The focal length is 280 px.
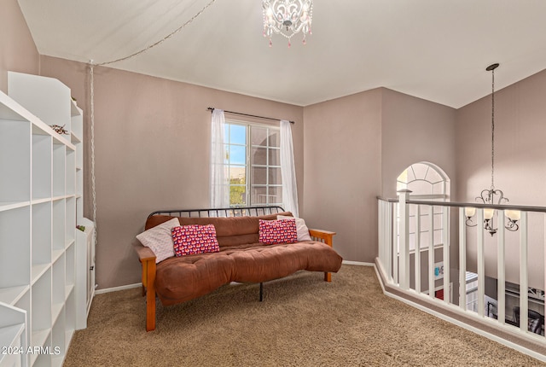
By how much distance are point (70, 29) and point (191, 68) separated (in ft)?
3.64

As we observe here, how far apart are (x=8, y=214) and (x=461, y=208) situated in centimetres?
264

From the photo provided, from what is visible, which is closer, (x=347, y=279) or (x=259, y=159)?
(x=347, y=279)

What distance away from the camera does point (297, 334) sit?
2.08 metres

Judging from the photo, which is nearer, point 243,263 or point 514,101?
point 243,263

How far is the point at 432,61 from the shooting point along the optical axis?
334 cm

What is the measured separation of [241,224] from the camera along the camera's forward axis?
331 cm

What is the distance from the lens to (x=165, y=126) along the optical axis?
3311mm

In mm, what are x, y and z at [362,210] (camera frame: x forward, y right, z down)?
(3951, 1257, 379)

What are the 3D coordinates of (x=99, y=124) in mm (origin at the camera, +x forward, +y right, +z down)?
(2947, -1825, -623)

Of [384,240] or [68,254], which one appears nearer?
[68,254]

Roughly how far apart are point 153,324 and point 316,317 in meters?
1.30

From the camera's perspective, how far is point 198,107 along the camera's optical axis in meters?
3.53

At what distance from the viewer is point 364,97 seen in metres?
3.97

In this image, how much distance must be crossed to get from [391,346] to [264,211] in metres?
2.41

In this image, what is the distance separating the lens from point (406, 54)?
3121 millimetres

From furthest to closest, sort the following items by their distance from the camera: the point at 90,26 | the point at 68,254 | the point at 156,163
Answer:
the point at 156,163, the point at 90,26, the point at 68,254

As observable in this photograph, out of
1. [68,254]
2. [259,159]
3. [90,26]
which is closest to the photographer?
[68,254]

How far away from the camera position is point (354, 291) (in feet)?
9.54

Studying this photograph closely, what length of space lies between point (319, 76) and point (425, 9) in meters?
1.31

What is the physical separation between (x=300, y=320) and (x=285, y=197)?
2.12m

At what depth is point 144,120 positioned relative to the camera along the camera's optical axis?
3180 mm

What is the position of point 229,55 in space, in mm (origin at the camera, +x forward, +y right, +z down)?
(2945, -453, -1340)
